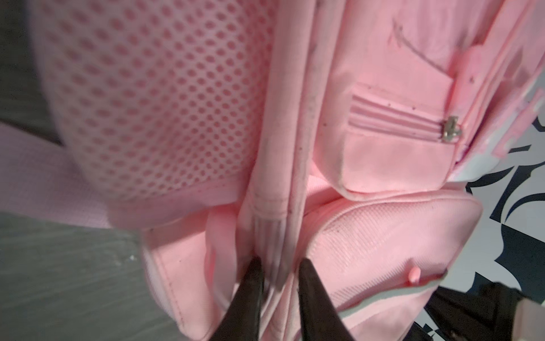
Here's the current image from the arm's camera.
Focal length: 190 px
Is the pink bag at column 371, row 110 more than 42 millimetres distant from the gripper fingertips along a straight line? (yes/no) Yes
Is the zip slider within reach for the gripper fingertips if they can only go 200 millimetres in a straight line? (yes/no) Yes
